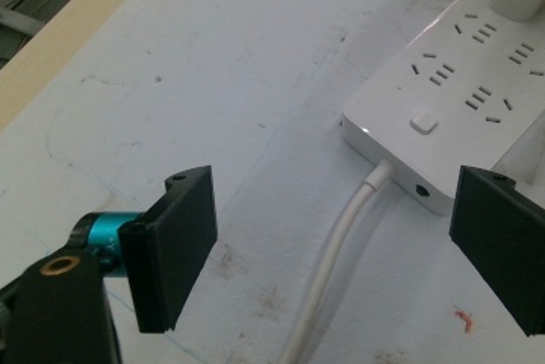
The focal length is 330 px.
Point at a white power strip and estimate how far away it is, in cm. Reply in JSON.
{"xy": [445, 108], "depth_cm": 18.6}
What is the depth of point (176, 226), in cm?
7.9
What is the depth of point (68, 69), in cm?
28.2
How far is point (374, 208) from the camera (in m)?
0.199
